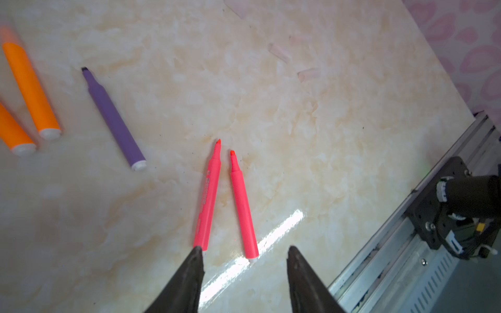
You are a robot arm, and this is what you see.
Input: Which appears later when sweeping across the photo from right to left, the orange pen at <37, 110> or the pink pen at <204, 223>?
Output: the orange pen
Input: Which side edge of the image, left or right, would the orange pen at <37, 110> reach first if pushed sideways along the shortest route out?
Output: left
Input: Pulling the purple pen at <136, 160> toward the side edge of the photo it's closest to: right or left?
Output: left
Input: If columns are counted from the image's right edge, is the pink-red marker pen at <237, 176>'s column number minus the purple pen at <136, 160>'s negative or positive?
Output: negative
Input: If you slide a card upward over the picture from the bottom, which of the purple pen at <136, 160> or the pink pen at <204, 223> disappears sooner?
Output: the pink pen
